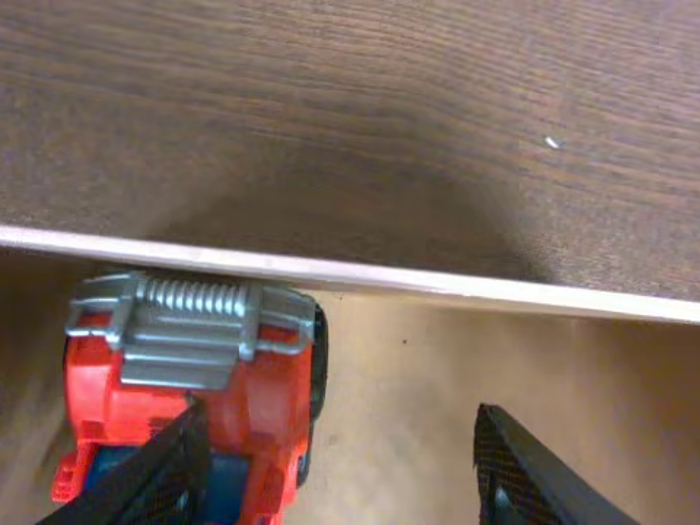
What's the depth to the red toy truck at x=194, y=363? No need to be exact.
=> Maybe 11 centimeters.
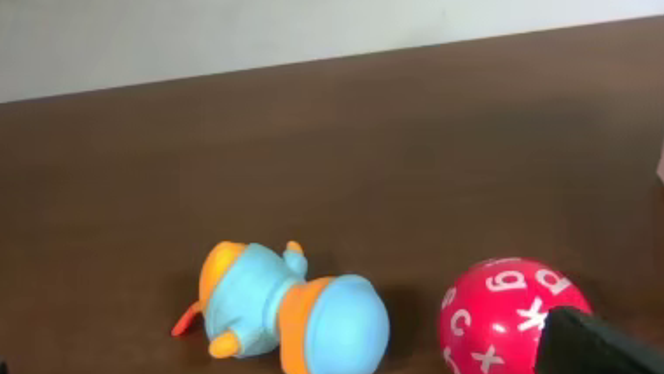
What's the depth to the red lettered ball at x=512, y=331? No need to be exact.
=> Maybe 24 centimeters.
